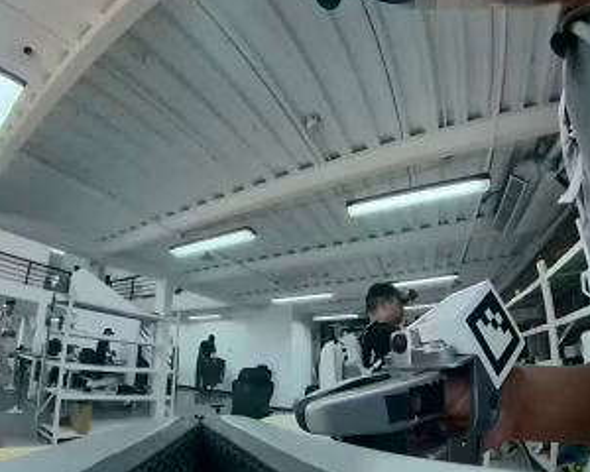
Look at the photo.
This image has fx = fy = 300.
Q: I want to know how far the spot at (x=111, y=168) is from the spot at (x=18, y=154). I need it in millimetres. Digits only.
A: 893
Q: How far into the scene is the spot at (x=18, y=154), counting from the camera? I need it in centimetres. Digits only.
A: 188.1
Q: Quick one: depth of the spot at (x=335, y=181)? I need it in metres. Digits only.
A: 2.711
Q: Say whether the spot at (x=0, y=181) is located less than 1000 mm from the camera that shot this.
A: No.
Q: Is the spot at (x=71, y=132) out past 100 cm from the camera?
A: Yes.
